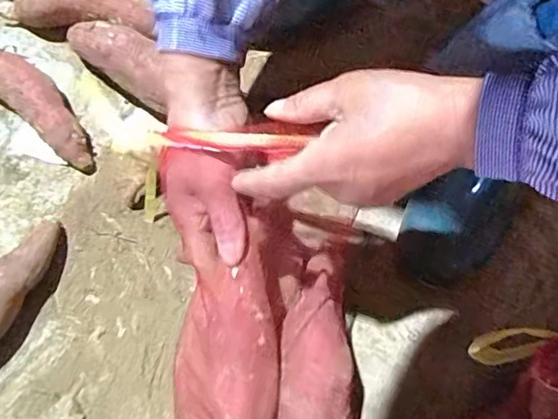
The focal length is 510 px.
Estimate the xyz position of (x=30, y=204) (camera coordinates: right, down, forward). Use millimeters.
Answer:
(-242, -7, 497)

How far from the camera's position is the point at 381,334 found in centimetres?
46.6

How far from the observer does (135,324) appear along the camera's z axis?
0.468 meters

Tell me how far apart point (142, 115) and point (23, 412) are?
0.945ft

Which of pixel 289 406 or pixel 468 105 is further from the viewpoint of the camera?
pixel 289 406

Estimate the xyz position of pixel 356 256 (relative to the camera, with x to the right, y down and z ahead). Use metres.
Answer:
(0.073, 0.042, 0.478)

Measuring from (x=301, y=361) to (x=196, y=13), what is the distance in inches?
9.72

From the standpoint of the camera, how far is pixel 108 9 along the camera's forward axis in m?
0.505

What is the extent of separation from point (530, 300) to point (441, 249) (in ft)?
0.309

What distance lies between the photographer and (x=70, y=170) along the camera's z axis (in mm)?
504

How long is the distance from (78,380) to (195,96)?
0.931 ft

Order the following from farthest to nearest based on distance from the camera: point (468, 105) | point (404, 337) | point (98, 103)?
point (98, 103) > point (404, 337) > point (468, 105)

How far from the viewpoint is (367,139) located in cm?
26.3

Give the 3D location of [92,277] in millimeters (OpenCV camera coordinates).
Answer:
(-173, 61, 478)

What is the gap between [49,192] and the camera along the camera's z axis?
498 millimetres

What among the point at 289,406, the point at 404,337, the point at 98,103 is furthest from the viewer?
the point at 98,103

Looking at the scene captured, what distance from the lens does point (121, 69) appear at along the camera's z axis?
473mm

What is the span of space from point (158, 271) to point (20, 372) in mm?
146

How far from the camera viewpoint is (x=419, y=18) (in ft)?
1.849

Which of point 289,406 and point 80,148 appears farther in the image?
point 80,148

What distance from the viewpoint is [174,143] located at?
1.070 ft

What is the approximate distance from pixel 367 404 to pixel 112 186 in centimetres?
30.9
